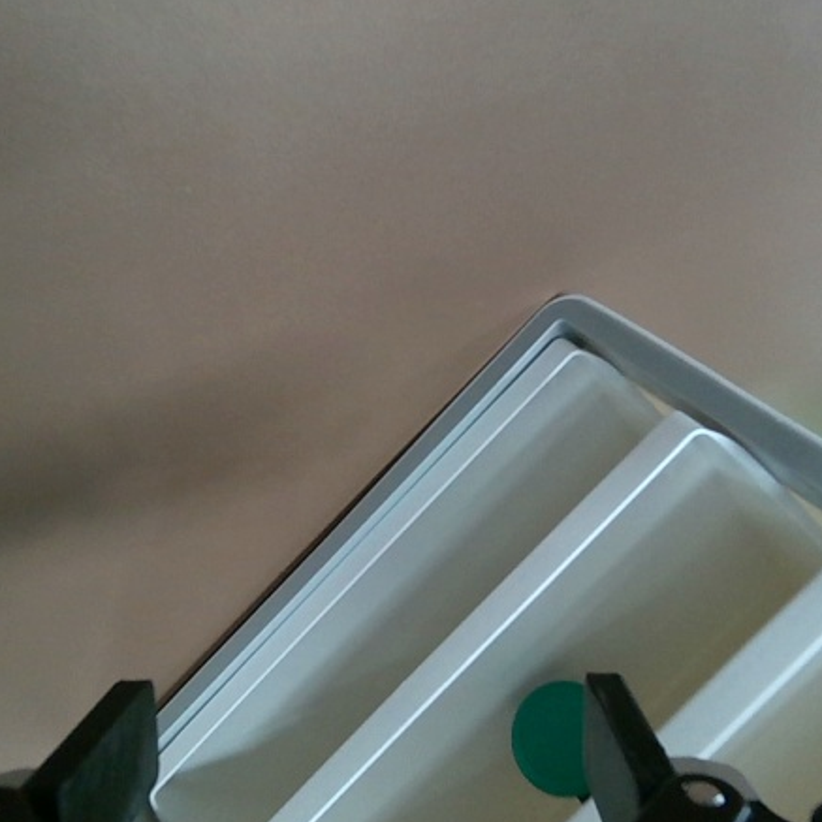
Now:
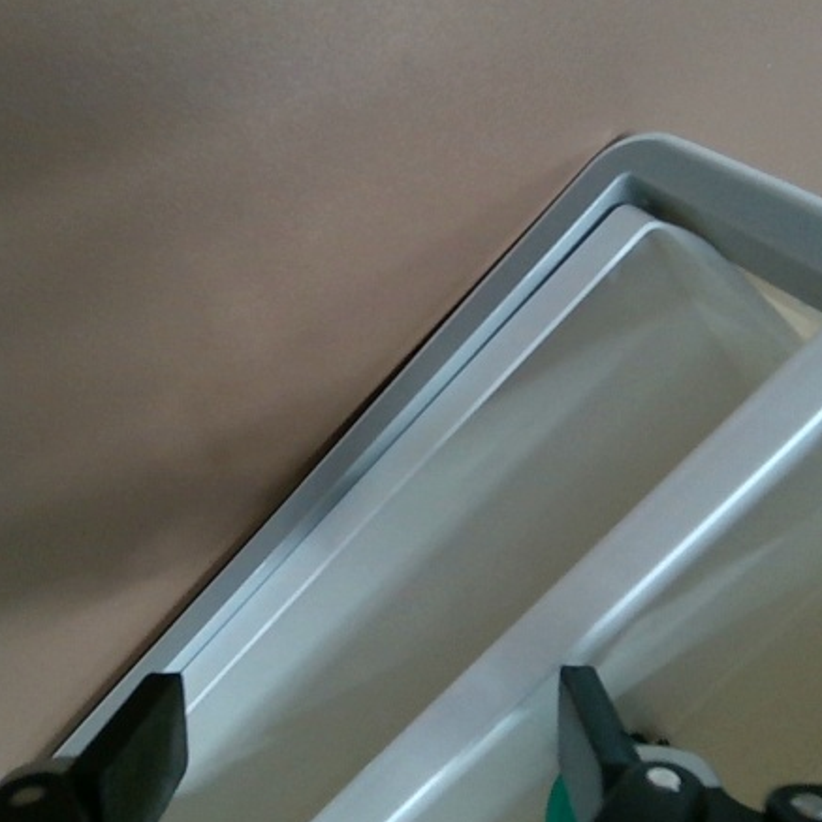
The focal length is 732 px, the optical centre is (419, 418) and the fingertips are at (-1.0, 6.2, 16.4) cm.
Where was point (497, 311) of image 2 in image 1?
[476, 407]
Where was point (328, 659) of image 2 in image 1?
[341, 661]
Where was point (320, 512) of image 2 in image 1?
[333, 564]
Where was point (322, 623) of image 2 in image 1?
[339, 634]
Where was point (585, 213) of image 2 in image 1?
[534, 344]
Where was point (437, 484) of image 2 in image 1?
[429, 528]
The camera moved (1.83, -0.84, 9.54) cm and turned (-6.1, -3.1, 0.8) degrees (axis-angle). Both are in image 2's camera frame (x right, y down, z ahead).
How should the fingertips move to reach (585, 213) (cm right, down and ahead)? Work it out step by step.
Match in image 1: (534, 344)
Lens distortion: small
With the camera's turn undone = (534, 344) rotated by (6.1, 3.1, -0.8) degrees = (576, 261)
Parallax in y = 261 − 213 = 48 px
Pixels from centre = 261 − 418 = -157 px
Depth = (focal length × move down − pixels from centre × move ahead) / parallax = (732 × (-0.84) − (-157) × 9.54) / 48 = (-614.88 − (-1497.78)) / 48 = 882.9 / 48 = 18.4 cm
Right of the camera = (x − centre x) × depth / focal length = (585 − 419) × 18.4 / 732 = 4.2 cm
Down from the camera = (y − centre y) × depth / focal length = (213 − 418) × 18.4 / 732 = -5.2 cm
From the fingertips = (right, down, depth) − fingertips = (4.2, -5.2, 18.4) − (-1.0, 6.2, 16.4) = (5.2, -11.4, 2.0) cm
Is that point where the fingertips would close? no
